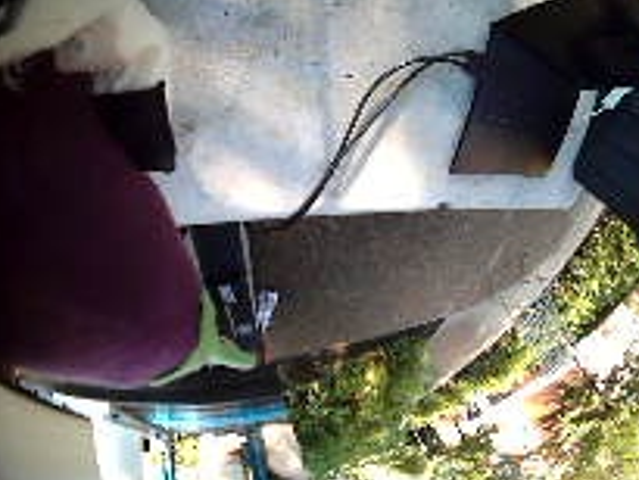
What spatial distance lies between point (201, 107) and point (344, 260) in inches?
37.91

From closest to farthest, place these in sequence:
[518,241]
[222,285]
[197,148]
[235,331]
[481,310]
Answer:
[197,148], [222,285], [235,331], [518,241], [481,310]

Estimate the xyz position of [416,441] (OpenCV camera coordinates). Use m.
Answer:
(2.242, 5.064, 4.380)

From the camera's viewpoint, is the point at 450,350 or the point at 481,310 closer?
the point at 481,310

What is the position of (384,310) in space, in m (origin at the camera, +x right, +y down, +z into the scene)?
(0.431, 0.474, 1.501)

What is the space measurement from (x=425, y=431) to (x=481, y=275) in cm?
543.6

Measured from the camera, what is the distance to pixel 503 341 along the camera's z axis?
3.342 metres

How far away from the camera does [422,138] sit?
298 millimetres

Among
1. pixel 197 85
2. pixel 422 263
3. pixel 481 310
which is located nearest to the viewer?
pixel 197 85

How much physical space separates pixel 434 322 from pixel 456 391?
3.839 m

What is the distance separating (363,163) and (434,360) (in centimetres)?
330.5

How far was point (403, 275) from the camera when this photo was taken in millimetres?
1311

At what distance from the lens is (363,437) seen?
4.406ft

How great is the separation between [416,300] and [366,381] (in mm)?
752

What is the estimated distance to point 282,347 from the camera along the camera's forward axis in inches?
58.69

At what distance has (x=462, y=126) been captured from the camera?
0.294 m

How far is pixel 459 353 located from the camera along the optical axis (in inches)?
116.71

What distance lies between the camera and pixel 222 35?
174 millimetres

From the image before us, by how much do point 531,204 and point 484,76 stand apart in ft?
1.452

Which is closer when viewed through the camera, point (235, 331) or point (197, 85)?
point (197, 85)

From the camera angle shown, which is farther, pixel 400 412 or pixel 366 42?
pixel 400 412

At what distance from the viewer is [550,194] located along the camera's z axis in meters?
0.475

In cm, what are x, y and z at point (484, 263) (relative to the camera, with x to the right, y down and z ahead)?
(123.6, 18.4, 150.4)
